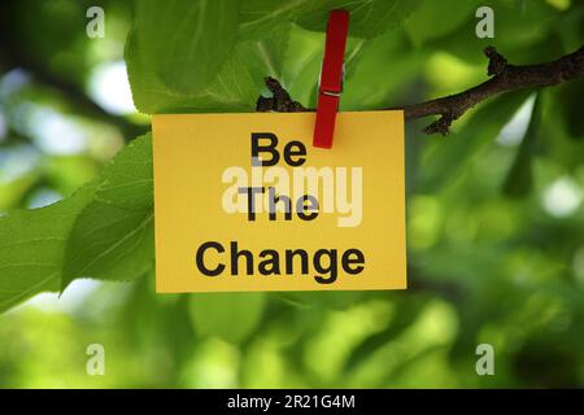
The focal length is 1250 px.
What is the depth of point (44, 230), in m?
0.324
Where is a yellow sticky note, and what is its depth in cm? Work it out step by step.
Location: (278, 202)
Opposite edges: (156, 202), (402, 205)
Apparent size = √((402 - 156)² + (205 - 202)²) = 246 px
Physical size ≈ 6.4 cm
Depth = focal length × physical size / apparent size = 1250 × 6.4 / 246 = 32.5 cm
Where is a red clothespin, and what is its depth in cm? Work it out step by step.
Location: (331, 78)
Opposite edges: (322, 147), (340, 11)
Apparent size = √((340 - 322)² + (147 - 11)²) = 137 px
Physical size ≈ 3.5 cm
Depth = focal length × physical size / apparent size = 1250 × 3.5 / 137 = 31.9 cm
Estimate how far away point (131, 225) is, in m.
0.328
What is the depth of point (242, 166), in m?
0.324
